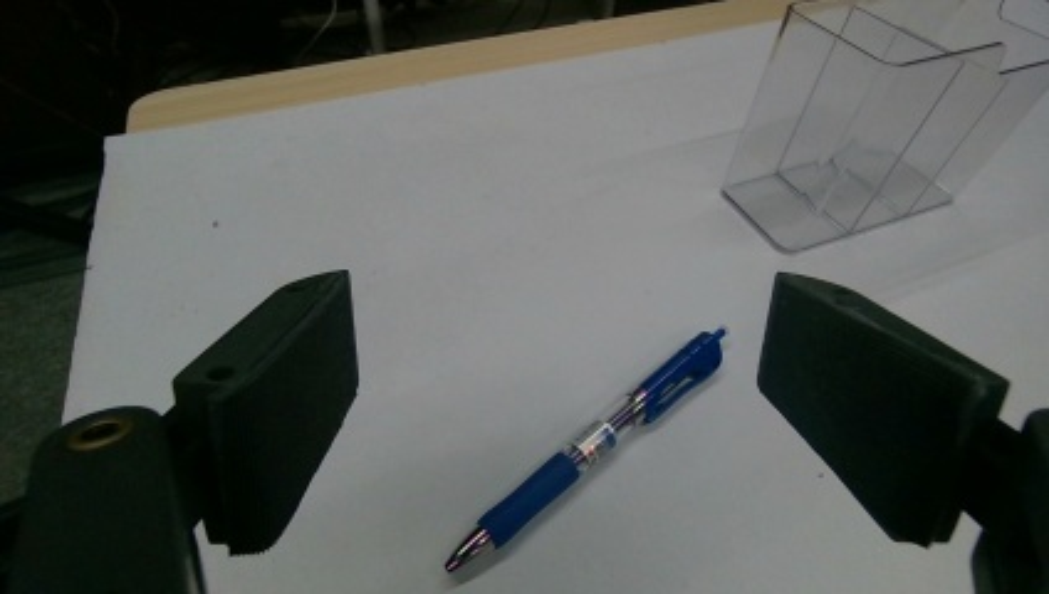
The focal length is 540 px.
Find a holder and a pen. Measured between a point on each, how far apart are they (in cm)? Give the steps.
Holder: pixel (864, 122), depth ≈ 21.5 cm
Pen: pixel (595, 446), depth ≈ 19.1 cm
Difference in the image plane ≈ 16.7 cm
Depth difference = 21.5 - 19.1 = 2.4 cm
Straight-line distance = sqrt(difference in the image plane^2 + depth difference^2) = sqrt(16.7^2 + 2.4^2) = 16.9 cm
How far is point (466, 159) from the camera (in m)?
0.317
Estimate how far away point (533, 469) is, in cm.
19.5
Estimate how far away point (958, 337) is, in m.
0.238
